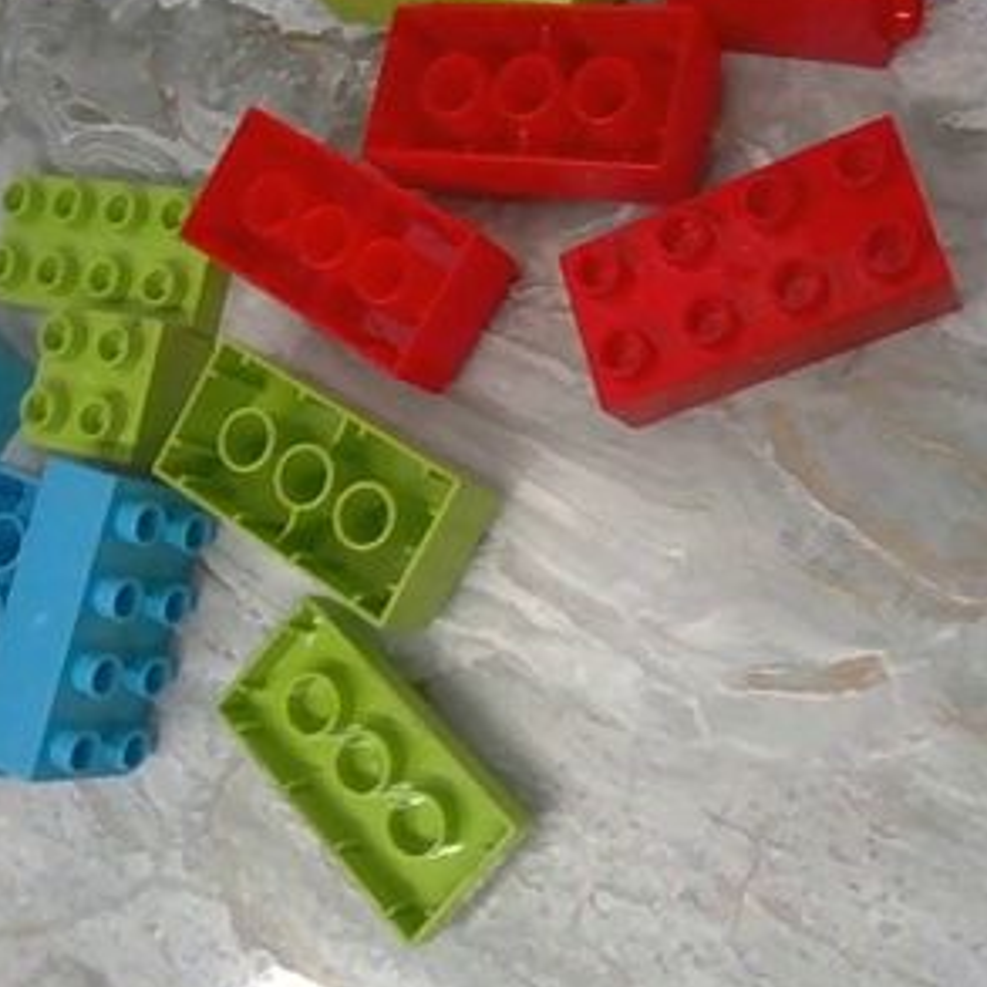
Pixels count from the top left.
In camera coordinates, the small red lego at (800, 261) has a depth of 0.221 meters.
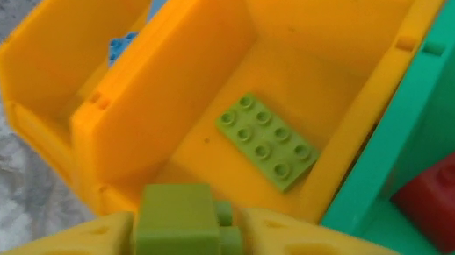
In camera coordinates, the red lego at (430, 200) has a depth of 0.157 meters.
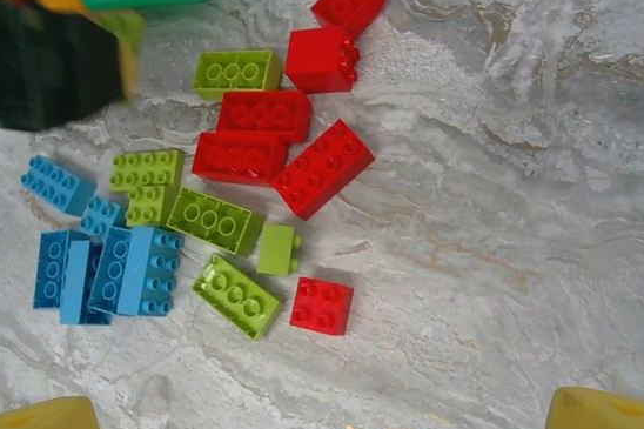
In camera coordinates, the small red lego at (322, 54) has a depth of 0.303 meters.
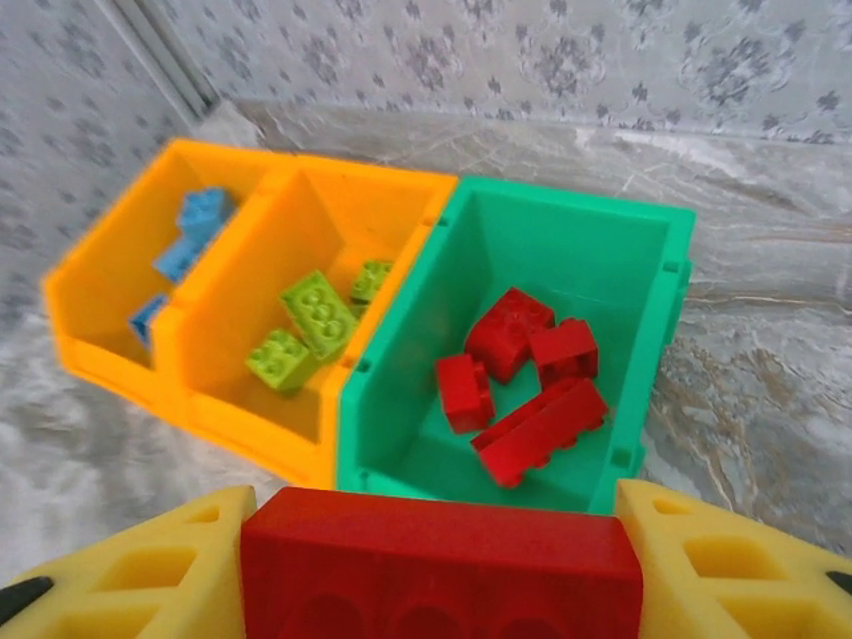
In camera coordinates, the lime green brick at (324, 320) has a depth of 0.325 meters.
